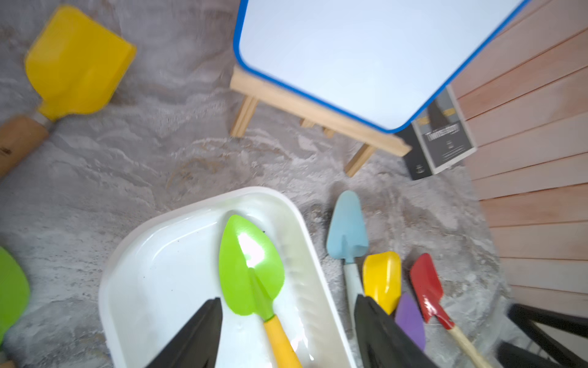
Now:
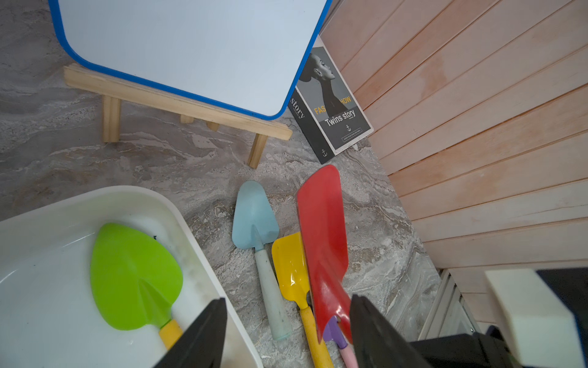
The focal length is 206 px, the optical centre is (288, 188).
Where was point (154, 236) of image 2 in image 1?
[264, 232]
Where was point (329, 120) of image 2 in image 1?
[431, 133]
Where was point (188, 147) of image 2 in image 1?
[294, 147]
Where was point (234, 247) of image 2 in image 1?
[326, 255]
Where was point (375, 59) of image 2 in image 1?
[492, 65]
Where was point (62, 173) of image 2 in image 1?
[199, 161]
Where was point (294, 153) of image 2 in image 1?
[386, 165]
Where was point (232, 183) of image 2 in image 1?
[328, 189]
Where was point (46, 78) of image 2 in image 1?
[193, 72]
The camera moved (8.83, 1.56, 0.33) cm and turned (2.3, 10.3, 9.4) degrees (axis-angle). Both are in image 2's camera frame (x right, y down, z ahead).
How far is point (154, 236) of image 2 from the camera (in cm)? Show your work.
Same point in image 1: (264, 232)
Lens distortion: small
With the camera's turn undone = (264, 232) rotated by (-2.3, -10.3, -9.4) degrees = (234, 249)
Parallax in x = 234 − 154 = 80 px
Pixels from centre = 234 − 288 = -54 px
Depth = (focal length × move right − pixels from centre × move ahead) ÷ parallax = (206 × 8.83 − (-54) × 0.33) ÷ 80 = (1818.98 − (-17.82)) ÷ 80 = 1836.8 ÷ 80 = 23.0 cm
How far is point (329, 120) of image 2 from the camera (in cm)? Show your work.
Same point in image 1: (431, 133)
Lens distortion: small
With the camera's turn undone = (431, 133) rotated by (-2.3, -10.3, -9.4) degrees = (372, 129)
Parallax in x = 372 − 329 = 43 px
Pixels from centre = 372 − 288 = 84 px
Depth = (focal length × move right − pixels from centre × move ahead) ÷ parallax = (206 × 8.83 − 84 × 0.33) ÷ 43 = (1818.98 − 27.72) ÷ 43 = 1791.26 ÷ 43 = 41.7 cm
